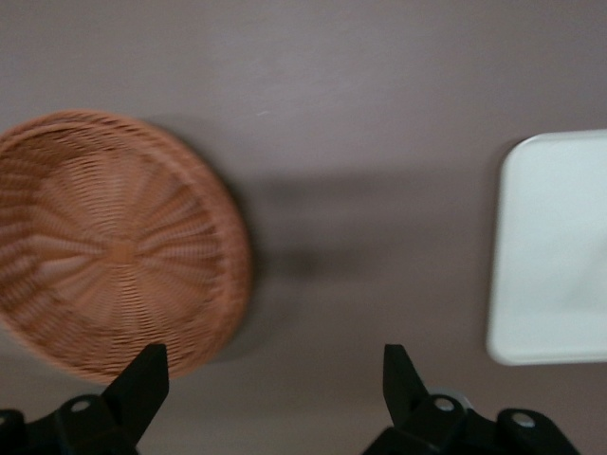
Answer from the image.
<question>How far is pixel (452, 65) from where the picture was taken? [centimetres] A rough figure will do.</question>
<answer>36</answer>
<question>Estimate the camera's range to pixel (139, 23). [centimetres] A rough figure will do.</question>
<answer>35</answer>
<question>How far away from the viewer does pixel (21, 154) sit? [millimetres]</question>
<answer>350</answer>
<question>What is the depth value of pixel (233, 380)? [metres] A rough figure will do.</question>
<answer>0.47</answer>
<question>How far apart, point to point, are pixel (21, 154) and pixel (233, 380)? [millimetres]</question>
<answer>339</answer>
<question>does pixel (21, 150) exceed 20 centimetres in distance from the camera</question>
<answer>yes</answer>
